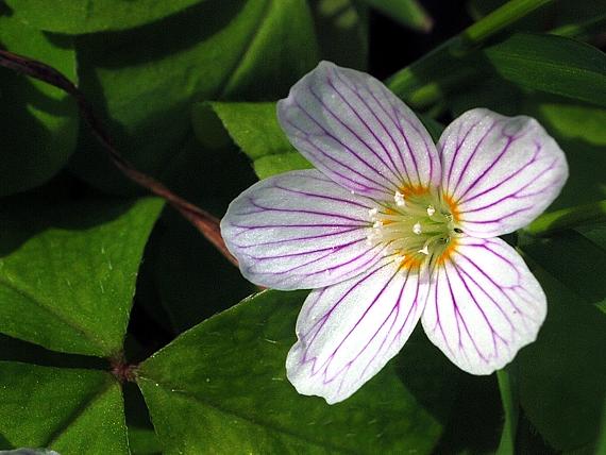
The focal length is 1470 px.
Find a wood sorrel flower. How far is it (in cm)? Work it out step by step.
Position in the image: (397, 232)
Edges: (224, 219), (543, 209)
Span in pixels = sqrt((543 - 224)^2 + (219 - 209)^2) = 319 px
Actual span: about 2.2 cm
Depth = focal length * actual span / span in pixels = 1470 * 2.2 / 319 = 10.1 cm
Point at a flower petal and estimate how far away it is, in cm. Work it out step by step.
Position in the image: (300, 231)
Edges: (221, 226), (381, 248)
Span in pixels = sqrt((381 - 221)^2 + (248 - 226)^2) = 162 px
Actual span: about 1.1 cm
Depth = focal length * actual span / span in pixels = 1470 * 1.1 / 162 = 10.0 cm
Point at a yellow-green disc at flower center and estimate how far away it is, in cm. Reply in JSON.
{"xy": [416, 226], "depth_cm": 10.5}
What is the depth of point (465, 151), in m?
0.097
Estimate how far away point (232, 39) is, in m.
0.119
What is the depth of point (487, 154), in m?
0.096
